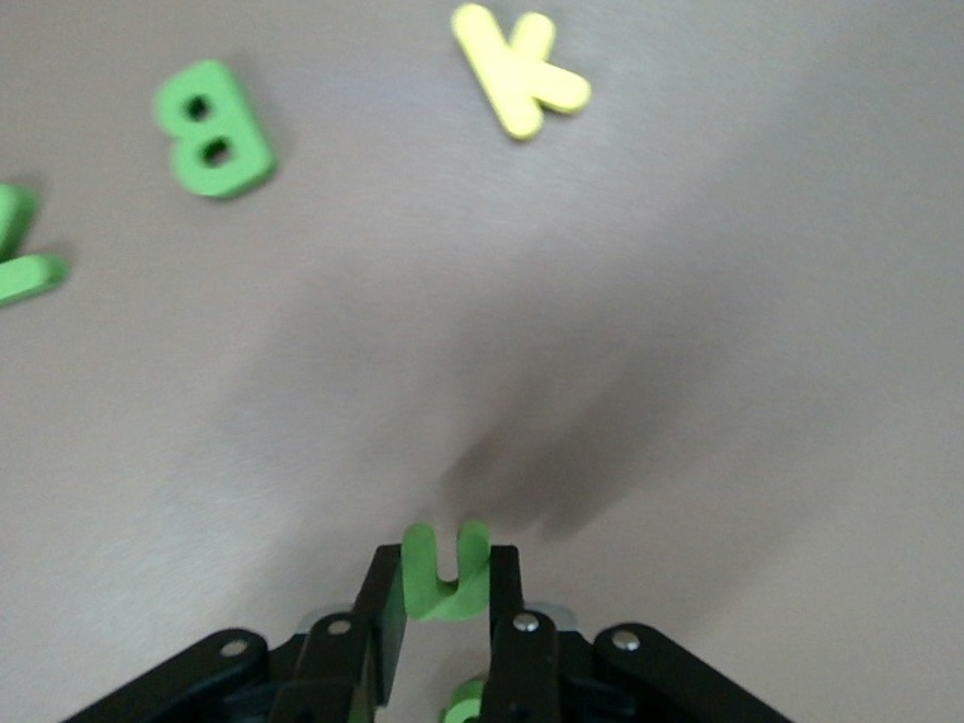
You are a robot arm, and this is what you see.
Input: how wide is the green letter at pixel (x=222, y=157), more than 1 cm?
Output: yes
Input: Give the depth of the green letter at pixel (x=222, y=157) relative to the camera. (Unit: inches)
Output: 6.2 in
